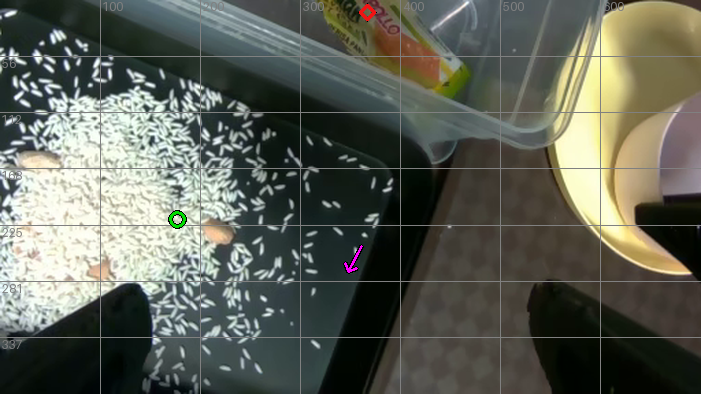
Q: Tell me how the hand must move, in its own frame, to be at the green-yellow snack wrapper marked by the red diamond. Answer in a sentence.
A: In gripper coordinates, the offset from the fingertips to the green-yellow snack wrapper marked by the red diamond is 1 inch to the right, 1 inch up and 8 inches forward.
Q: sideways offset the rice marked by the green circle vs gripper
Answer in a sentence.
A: The arm's lateral step to align the jaws with the rice marked by the green circle is 3 inches to the left.
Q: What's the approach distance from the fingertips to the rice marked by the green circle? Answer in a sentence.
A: Looking down the gripper's axis, the fingertips are behind the rice marked by the green circle by 5 inches.
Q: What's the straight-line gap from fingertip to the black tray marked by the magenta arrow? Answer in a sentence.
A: The gap between the jaw tips and the black tray marked by the magenta arrow is about 7 inches.
